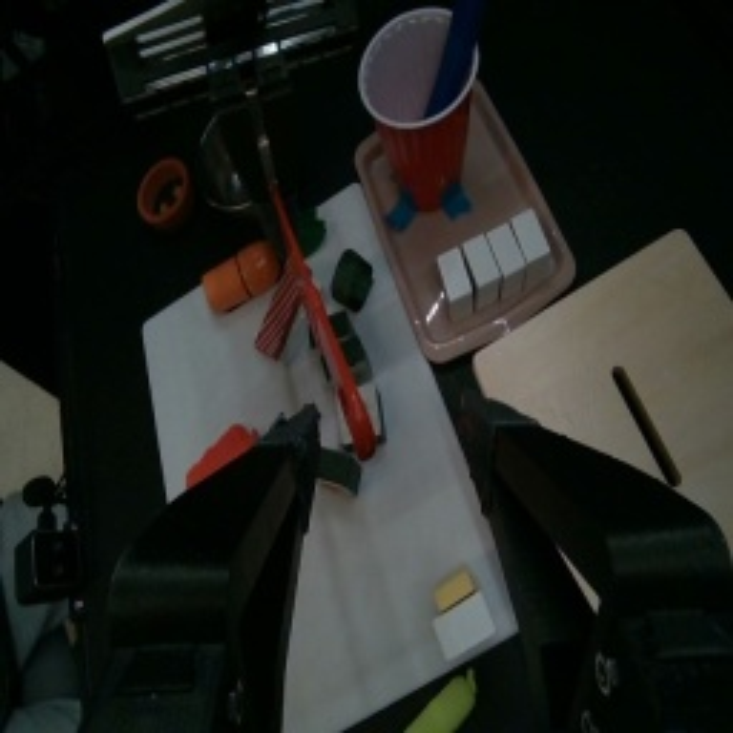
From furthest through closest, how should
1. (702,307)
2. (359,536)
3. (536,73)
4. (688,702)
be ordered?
1. (536,73)
2. (359,536)
3. (702,307)
4. (688,702)

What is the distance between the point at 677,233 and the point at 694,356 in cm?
6.2

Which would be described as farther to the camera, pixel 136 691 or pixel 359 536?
pixel 359 536

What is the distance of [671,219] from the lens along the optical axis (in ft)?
1.262

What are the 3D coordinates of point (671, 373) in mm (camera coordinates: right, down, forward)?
(175, 4, 258)

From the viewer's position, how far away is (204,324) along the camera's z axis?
46.4cm

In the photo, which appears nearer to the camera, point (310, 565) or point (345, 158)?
point (310, 565)

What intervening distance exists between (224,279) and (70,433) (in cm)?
21.2

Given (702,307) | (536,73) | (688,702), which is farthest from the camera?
(536,73)

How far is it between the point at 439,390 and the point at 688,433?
0.188 meters

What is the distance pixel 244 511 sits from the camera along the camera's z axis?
0.281 ft

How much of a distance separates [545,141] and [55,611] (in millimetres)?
781

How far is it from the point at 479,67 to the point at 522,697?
1.475 ft

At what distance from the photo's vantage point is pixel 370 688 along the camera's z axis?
1.113ft

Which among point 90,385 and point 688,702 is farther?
point 90,385

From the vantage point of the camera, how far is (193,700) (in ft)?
0.217

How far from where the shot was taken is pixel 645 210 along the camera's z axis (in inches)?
15.44

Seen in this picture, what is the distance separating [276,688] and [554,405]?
216 millimetres

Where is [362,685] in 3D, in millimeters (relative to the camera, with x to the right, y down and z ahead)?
(-5, 184, 341)

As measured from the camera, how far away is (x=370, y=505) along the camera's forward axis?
37.8 cm

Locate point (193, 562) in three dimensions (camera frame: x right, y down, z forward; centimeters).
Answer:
(-2.9, 2.4, 7.3)

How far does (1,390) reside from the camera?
1.274 meters

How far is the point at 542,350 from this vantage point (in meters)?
0.279
